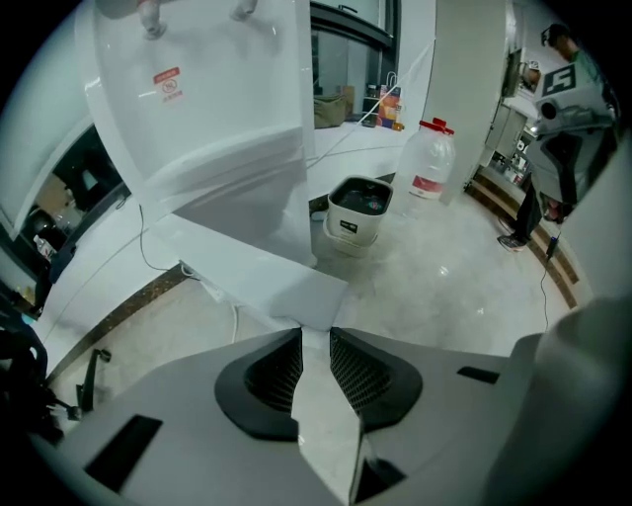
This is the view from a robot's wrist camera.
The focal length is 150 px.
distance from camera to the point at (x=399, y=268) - 563 mm
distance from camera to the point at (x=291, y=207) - 385 mm
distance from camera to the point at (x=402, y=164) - 615 mm
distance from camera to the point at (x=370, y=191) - 588 mm
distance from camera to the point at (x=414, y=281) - 525 mm
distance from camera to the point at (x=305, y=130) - 206 mm
